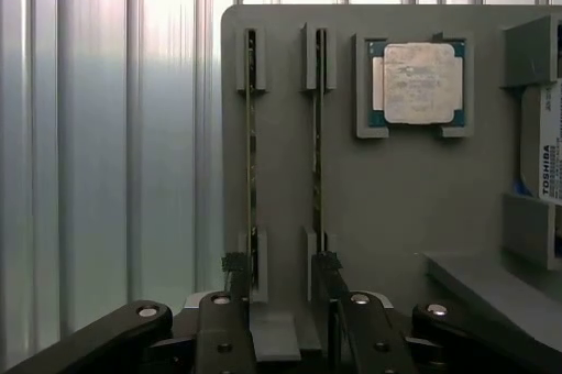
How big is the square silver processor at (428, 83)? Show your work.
Physical span ≈ 4.8 cm
Opposite edges: (373, 83), (461, 83)
Span in the image = 461 - 373 = 88 px
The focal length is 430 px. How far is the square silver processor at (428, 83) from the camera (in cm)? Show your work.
Distance = focal length * physical span / span in the image = 430 * 4.8 / 88 = 23.5 cm
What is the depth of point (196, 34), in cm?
24.8
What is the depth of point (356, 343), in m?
0.086
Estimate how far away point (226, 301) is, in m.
0.109
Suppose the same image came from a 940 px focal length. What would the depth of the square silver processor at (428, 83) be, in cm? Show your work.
Distance = focal length * physical span / span in the image = 940 * 4.8 / 88 = 51.3 cm
